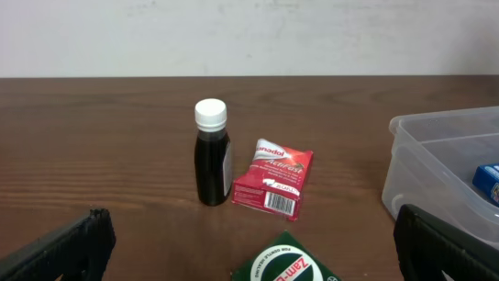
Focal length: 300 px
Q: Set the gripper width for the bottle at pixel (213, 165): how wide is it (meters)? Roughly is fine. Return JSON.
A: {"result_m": 0.04}
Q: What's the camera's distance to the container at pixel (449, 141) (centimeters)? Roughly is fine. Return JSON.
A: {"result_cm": 32}
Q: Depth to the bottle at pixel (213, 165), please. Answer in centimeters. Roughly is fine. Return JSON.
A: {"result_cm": 29}
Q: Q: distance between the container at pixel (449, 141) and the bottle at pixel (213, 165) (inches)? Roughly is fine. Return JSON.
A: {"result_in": 10}
